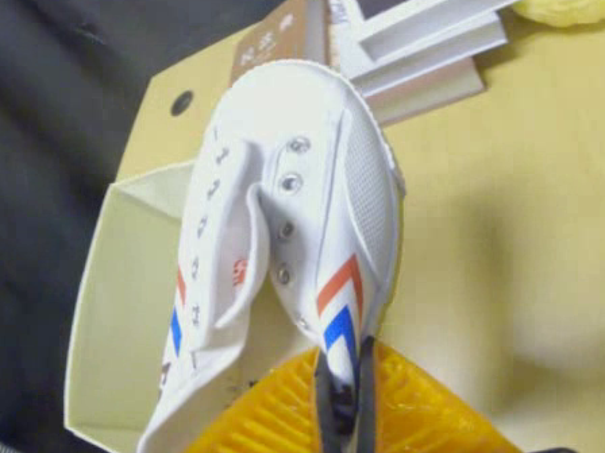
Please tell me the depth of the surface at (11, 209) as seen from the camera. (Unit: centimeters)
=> 75.9 cm
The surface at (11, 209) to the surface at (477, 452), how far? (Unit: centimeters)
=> 92.8 cm
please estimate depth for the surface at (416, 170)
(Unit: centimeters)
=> 42.3 cm
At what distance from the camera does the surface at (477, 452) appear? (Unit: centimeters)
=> 8.3 cm
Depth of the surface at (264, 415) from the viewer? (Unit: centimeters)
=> 10.7 cm
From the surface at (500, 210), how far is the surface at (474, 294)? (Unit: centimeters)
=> 8.7 cm
